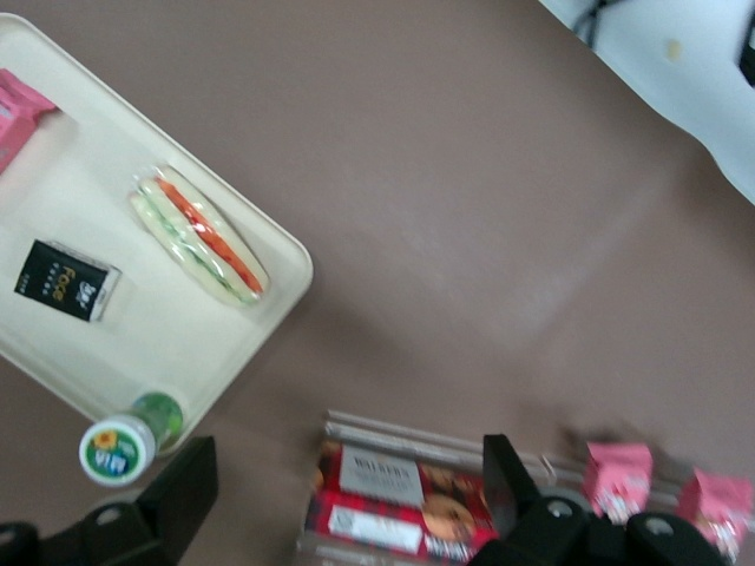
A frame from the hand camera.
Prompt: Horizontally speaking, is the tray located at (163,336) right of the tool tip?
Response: no

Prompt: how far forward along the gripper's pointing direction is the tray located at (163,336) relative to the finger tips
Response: roughly 28.9 cm

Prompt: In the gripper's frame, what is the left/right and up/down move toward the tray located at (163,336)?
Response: 20.9 cm to the left and 3.7 cm down

